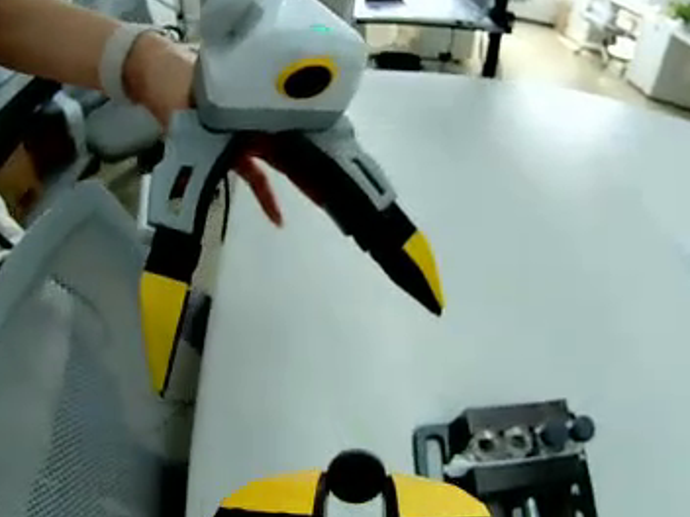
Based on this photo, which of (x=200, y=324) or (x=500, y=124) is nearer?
(x=200, y=324)

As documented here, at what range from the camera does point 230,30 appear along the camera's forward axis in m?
0.157

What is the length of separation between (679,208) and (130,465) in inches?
30.01

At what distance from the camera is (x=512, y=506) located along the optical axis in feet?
0.717

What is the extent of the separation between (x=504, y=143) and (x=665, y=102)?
12.812 ft

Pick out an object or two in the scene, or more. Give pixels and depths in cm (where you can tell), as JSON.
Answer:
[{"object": "dark rubber stopper", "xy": [355, 472], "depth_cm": 11.4}, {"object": "mesh office chair", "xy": [59, 423]}]

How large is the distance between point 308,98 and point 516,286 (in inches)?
11.31

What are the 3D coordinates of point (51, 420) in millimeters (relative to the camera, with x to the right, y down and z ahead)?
(-200, 108, 217)

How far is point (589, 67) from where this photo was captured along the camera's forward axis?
3206 mm

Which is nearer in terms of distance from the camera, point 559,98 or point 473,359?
point 473,359

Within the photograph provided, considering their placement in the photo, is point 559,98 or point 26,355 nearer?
point 26,355

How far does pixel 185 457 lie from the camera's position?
0.962ft

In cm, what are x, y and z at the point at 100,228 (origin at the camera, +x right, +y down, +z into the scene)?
(-18.2, -2.4, 27.3)

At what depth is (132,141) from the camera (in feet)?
3.987

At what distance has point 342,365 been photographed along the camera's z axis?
0.324m

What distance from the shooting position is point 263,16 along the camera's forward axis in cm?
15.0

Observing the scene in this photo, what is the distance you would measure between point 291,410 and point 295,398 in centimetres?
1.0

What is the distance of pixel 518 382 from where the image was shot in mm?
313
